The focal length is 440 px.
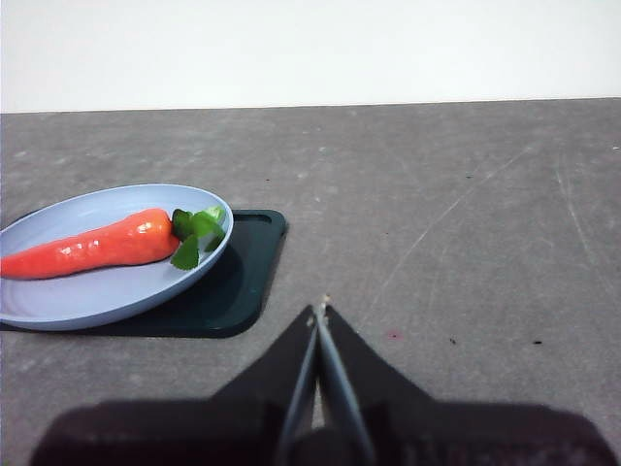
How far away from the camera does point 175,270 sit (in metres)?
0.35

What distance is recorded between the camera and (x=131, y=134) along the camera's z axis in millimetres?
667

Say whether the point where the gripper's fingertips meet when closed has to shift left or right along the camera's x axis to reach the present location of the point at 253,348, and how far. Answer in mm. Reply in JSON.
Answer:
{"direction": "left", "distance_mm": 44}

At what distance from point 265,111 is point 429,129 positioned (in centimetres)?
27.9

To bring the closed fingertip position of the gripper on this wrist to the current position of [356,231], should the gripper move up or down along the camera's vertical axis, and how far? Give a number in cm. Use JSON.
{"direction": "up", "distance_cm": 3.0}

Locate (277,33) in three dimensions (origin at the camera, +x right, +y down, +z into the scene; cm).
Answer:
(-6.3, -31.0, 68.6)

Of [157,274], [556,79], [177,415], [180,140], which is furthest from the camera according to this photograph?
[556,79]

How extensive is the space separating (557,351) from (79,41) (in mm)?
800

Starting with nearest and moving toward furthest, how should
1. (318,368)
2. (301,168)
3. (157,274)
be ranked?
(318,368)
(157,274)
(301,168)

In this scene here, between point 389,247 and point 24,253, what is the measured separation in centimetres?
29.0

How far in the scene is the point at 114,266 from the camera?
0.35 m

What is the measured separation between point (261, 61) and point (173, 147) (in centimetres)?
21.6

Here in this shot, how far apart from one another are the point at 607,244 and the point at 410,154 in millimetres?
243

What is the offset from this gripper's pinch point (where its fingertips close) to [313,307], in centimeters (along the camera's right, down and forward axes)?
(-0.4, 2.6, 19.5)

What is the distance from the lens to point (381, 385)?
8.4 centimetres

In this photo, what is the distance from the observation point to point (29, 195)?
500 millimetres

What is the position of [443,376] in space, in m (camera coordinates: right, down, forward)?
(0.075, 0.086, 0.261)

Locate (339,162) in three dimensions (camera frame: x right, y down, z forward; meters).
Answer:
(0.026, -0.085, 0.538)

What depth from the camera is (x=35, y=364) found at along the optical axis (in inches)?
11.21

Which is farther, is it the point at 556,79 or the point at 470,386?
the point at 556,79

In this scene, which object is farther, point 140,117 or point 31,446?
point 140,117

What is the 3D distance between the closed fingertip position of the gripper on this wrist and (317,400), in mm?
143

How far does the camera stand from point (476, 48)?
0.67 metres

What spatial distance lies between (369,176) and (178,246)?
0.778 feet

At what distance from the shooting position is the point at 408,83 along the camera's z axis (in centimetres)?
70.5

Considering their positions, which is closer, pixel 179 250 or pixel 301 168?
pixel 179 250

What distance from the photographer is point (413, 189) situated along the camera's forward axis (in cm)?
46.5
